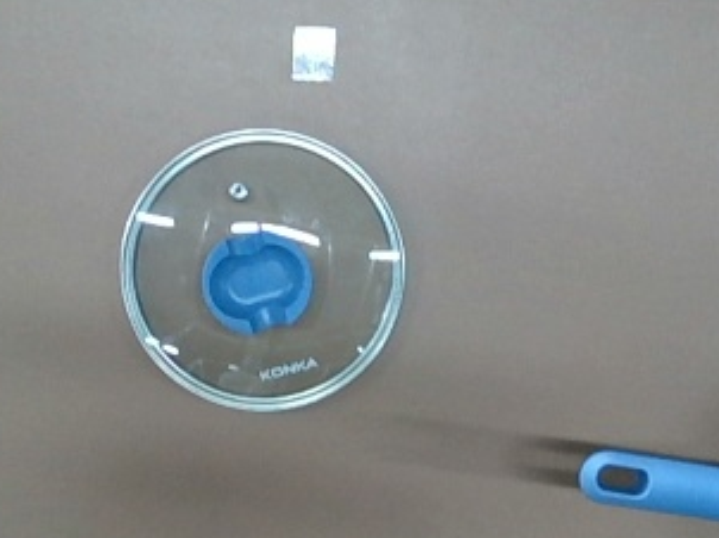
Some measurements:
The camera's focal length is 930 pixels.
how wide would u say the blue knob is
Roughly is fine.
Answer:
About 0.06 m
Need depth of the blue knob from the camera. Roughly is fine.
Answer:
About 0.52 m
